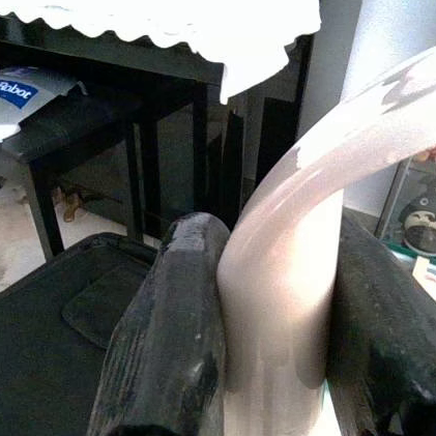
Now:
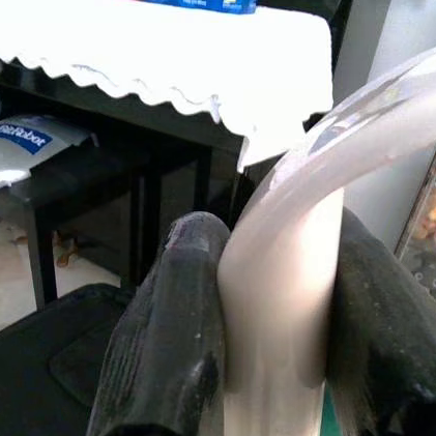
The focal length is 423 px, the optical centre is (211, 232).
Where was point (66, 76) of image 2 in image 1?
[40, 19]
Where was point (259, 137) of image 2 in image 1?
[238, 66]
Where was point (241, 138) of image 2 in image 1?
[221, 66]
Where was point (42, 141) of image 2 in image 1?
[28, 93]
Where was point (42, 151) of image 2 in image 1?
[30, 104]
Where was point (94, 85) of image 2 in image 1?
[69, 26]
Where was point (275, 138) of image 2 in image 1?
[257, 67]
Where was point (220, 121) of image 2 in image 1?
[197, 52]
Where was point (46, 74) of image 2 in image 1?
[20, 19]
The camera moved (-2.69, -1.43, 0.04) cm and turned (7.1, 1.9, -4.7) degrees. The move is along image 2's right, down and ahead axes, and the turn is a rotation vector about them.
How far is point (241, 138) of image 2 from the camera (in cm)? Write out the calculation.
Match in image 1: (221, 66)
Lens distortion: small
Corrected for the turn = (221, 66) rotated by (-7.1, -1.9, 4.7) degrees = (218, 125)
Parallax in x = 218 - 241 = -23 px
Pixels from centre = 218 - 211 = 7 px
Depth = (focal length · move right - pixels from centre · move ahead) / parallax = (423 · (-2.69) - 7 · 0.04) / (-23) = (-1137.87 - 0.28) / (-23) = -1138.15 / (-23) = 49.5 cm
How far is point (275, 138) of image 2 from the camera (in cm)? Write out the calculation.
Match in image 1: (257, 67)
Lens distortion: small
Corrected for the turn = (257, 67) rotated by (-7.1, -1.9, 4.7) degrees = (252, 129)
Parallax in x = 252 - 275 = -23 px
Pixels from centre = 252 - 211 = 41 px
Depth = (focal length · move right - pixels from centre · move ahead) / parallax = (423 · (-2.69) - 41 · 0.04) / (-23) = (-1137.87 - 1.64) / (-23) = -1139.51 / (-23) = 49.5 cm
